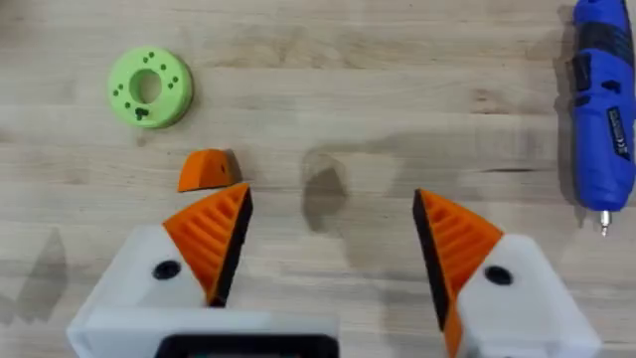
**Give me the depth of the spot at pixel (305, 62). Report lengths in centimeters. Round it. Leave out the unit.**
40

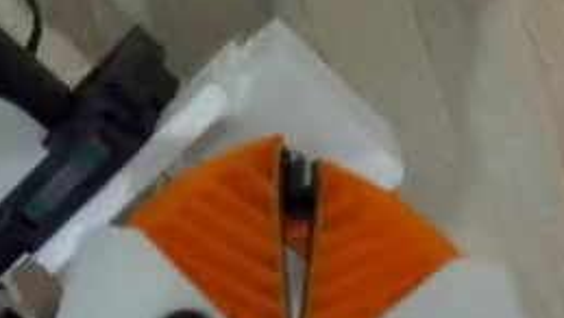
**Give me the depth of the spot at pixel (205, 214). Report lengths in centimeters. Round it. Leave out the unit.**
17

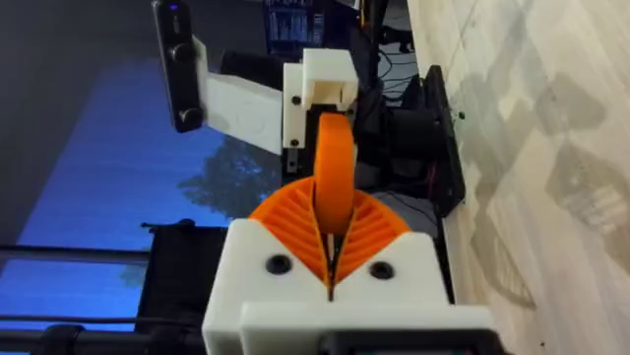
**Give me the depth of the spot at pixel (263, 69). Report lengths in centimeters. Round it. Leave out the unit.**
36

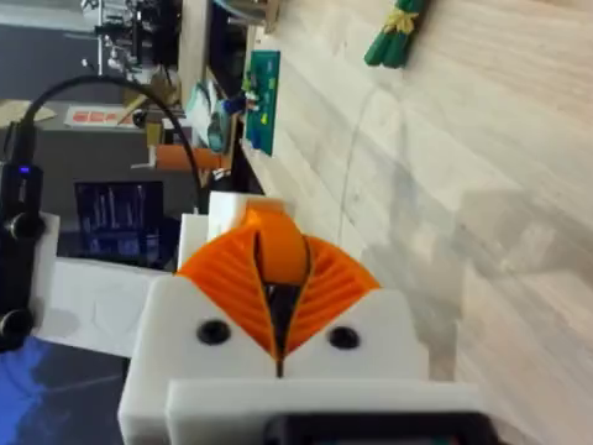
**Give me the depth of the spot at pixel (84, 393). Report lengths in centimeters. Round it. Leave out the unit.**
239

